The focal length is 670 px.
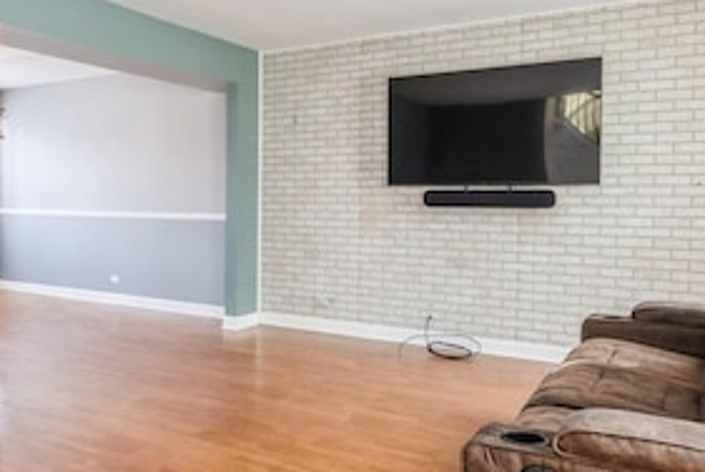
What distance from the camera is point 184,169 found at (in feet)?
21.0

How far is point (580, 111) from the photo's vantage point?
4.91m

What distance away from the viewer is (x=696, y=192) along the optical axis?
4.76 metres

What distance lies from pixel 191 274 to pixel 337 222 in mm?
1659

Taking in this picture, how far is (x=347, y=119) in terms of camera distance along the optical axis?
5656mm

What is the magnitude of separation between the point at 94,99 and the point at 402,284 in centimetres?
388

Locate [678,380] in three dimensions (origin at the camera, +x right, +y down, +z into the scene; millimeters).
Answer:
(1096, 503, 2641)

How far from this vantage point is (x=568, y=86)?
491 centimetres

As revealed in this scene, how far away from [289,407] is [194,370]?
0.95m

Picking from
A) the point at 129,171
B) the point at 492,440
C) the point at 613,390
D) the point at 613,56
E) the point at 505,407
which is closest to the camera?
the point at 492,440

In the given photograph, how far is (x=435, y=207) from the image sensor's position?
5.40 meters

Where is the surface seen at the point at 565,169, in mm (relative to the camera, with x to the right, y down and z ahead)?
(1384, -458, 4974)

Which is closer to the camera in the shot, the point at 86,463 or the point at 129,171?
the point at 86,463

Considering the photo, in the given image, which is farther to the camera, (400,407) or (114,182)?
(114,182)

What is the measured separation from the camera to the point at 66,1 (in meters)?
3.80

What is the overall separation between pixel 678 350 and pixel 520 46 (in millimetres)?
2657

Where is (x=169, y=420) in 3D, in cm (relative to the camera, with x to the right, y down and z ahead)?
(-95, 94, 333)

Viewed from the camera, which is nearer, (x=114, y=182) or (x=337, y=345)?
(x=337, y=345)

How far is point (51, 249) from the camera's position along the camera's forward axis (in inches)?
282

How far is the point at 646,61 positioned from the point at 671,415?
3.16 m

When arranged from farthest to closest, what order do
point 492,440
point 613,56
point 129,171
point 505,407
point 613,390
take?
point 129,171
point 613,56
point 505,407
point 613,390
point 492,440

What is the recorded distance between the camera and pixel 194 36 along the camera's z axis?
5.01m

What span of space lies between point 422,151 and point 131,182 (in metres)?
3.10
